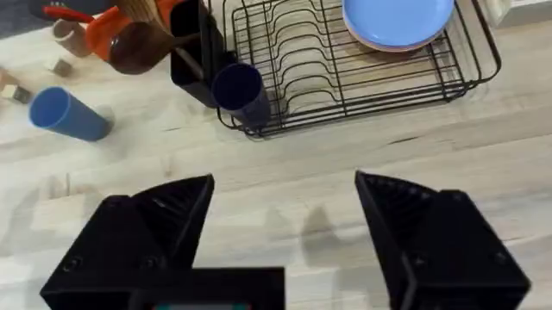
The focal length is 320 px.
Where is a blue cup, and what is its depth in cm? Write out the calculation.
Location: (70, 114)
Opposite edges: (59, 132), (80, 101)
Size in pixels = √((80 - 59)² + (132 - 101)²) = 37 px
Physical size ≈ 6.3 cm
Distance = focal length × physical size / size in pixels = 320 × 6.3 / 37 = 54.5 cm
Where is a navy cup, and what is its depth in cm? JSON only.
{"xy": [241, 93], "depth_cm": 50.8}
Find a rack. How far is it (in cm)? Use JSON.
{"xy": [346, 77], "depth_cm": 55.4}
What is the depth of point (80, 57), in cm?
67.9
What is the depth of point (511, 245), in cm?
44.4
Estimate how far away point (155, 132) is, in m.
0.59
